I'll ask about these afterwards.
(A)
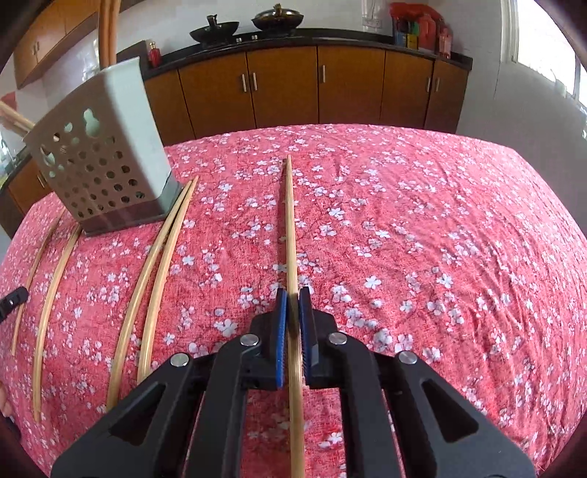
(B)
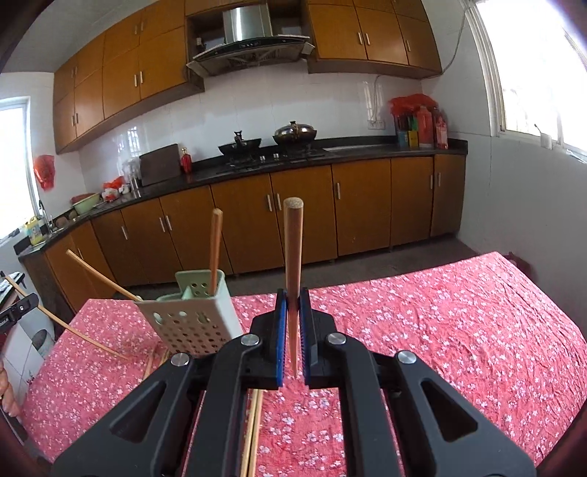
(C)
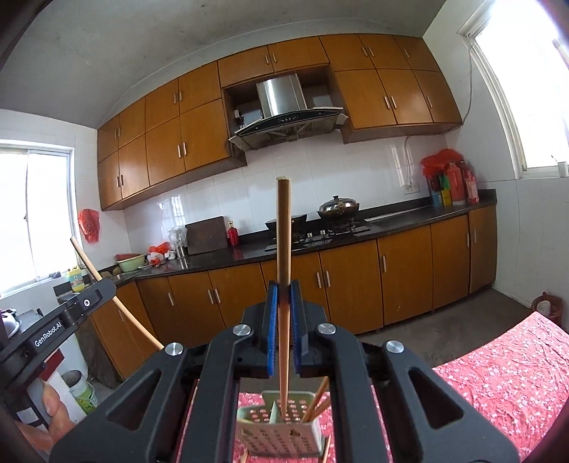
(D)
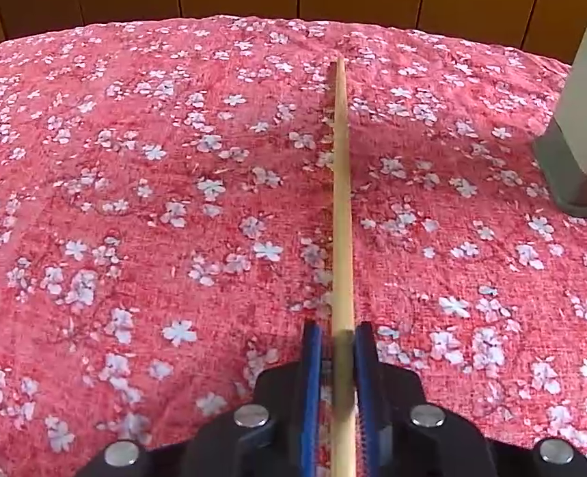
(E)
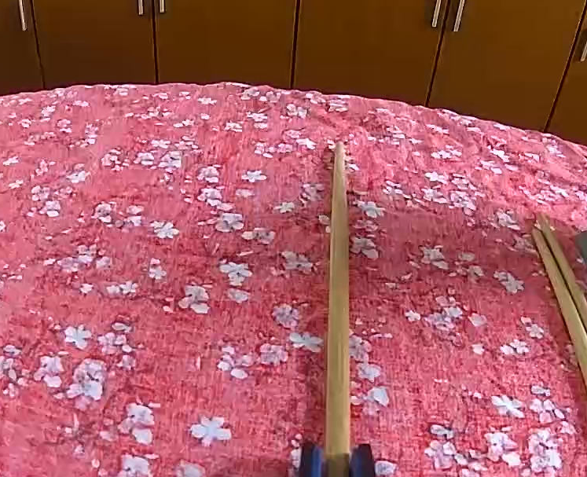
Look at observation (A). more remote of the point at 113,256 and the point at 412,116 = the point at 412,116
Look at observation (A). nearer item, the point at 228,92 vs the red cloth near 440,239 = the red cloth near 440,239
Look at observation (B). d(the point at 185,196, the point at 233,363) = 57.7 inches
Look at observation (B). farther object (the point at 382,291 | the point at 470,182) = the point at 470,182
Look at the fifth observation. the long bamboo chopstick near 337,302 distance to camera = 6.6 inches
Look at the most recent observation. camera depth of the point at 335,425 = 5.0 inches
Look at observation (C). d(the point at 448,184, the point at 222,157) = 74.3 inches
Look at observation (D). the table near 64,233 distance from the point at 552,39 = 60.1 inches
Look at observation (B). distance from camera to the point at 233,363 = 2.4 inches
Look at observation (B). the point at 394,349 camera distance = 11.6 inches
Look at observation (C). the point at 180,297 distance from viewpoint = 59.2 inches
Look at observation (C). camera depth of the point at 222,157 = 60.9 inches
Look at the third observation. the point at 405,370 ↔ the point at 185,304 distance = 68.6 inches
